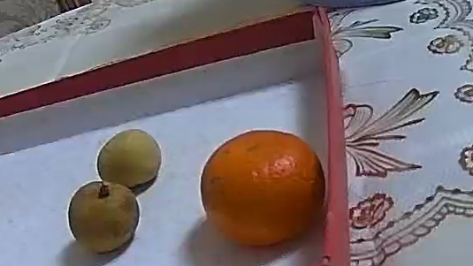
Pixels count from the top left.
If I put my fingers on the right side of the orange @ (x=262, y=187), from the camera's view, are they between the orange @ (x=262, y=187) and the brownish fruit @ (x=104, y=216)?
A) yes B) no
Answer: B
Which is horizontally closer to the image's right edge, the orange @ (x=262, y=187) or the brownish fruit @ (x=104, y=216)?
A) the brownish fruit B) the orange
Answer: B
